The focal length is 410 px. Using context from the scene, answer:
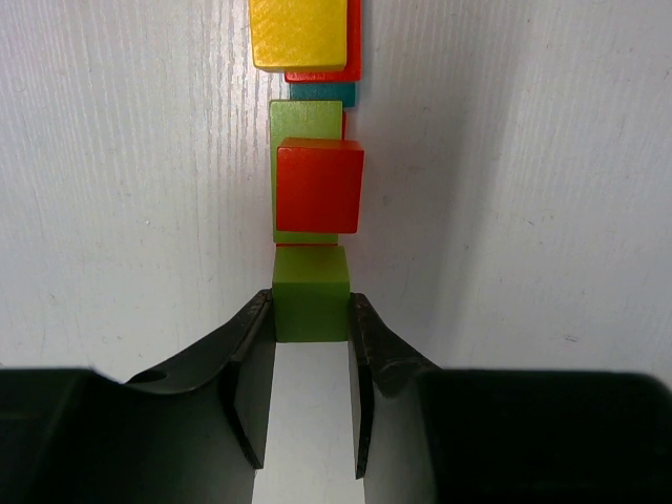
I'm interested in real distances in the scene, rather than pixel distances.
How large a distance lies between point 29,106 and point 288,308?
0.139m

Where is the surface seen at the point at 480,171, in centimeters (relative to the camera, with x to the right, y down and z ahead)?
(6.6, -3.6, 17.8)

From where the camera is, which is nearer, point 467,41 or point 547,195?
point 467,41

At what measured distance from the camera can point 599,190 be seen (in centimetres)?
18.0

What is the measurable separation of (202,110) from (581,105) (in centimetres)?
15.6

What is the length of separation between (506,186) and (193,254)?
145 millimetres

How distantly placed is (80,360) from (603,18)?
283mm

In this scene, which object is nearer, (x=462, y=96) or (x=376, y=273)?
(x=462, y=96)

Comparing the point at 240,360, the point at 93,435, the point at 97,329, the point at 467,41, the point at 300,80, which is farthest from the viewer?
the point at 97,329

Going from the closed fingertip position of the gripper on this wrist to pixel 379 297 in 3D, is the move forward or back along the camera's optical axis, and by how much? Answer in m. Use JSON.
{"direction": "forward", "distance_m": 0.051}

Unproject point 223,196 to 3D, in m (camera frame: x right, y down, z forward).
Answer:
(-0.047, -0.026, 0.183)

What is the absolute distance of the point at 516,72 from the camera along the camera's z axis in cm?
16.3

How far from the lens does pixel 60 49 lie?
161 mm

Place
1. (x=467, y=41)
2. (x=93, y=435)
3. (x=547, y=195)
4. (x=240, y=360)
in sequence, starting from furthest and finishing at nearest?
(x=547, y=195) → (x=467, y=41) → (x=240, y=360) → (x=93, y=435)

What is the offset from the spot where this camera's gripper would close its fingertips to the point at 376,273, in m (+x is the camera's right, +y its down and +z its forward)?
(0.028, -0.008, 0.046)

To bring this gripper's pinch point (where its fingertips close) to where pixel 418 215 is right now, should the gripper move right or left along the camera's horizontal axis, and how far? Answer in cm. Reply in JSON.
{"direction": "right", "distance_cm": 4.6}

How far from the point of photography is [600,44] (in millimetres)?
159

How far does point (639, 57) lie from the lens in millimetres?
161

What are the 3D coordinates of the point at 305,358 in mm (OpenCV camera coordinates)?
(-12, 53, 213)

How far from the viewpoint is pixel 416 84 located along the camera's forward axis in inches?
6.51

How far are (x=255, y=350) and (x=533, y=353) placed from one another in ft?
0.550

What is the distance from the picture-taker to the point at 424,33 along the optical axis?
15.8cm

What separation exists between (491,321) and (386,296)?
5.5 centimetres

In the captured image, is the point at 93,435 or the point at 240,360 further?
the point at 240,360

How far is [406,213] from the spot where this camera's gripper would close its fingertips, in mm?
65

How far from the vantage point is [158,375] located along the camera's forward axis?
0.247 feet

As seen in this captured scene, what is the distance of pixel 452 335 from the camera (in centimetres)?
20.8
